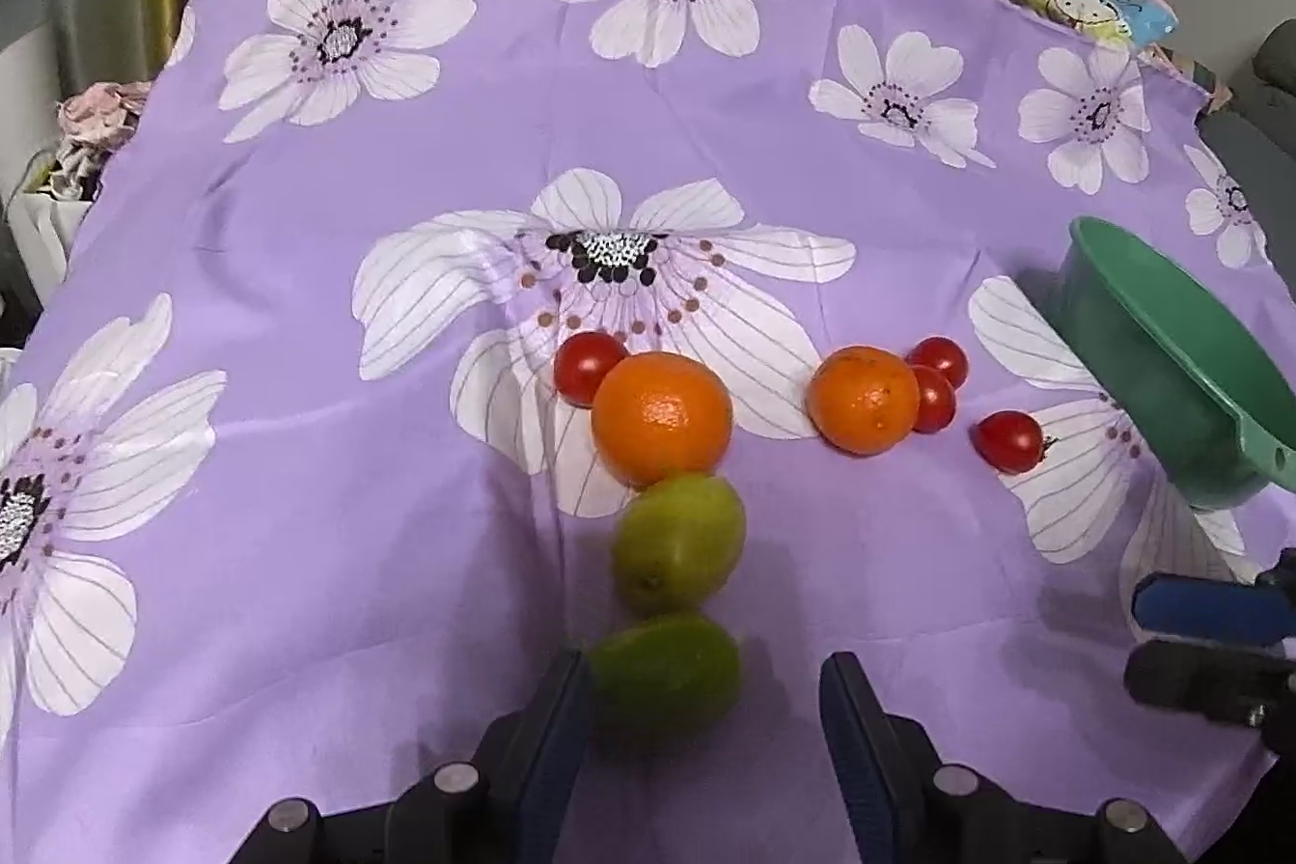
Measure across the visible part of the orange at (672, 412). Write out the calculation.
Actual size ≈ 4.5 cm
Edges: (592, 433), (730, 398)
Size in pixels = sqrt((730 - 592)^2 + (433 - 398)^2) = 142 px
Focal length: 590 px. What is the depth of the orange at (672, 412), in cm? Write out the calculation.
Depth = focal length * actual size / size in pixels = 590 * 4.5 / 142 = 18.7 cm
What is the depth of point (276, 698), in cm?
11.7
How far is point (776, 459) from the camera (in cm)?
21.8
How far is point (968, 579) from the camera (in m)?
0.204
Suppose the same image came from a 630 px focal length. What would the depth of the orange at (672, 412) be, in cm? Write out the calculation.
Depth = focal length * actual size / size in pixels = 630 * 4.5 / 142 = 20.0 cm
